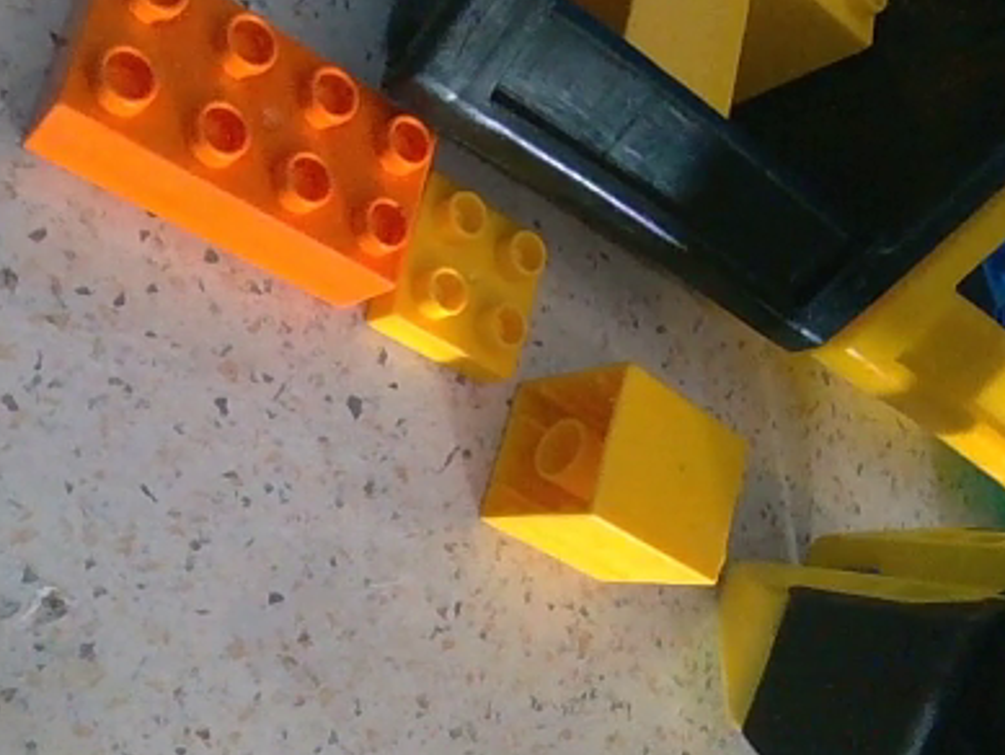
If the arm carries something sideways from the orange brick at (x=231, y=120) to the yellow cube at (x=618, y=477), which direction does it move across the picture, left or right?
right
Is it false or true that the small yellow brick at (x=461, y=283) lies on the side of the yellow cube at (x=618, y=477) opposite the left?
false
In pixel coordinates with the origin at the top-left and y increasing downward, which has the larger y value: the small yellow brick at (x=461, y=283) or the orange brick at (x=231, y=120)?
the small yellow brick
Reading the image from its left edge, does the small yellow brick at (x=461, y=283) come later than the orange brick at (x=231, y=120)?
yes
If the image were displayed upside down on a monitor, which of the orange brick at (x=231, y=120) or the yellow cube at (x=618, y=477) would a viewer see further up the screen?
the yellow cube
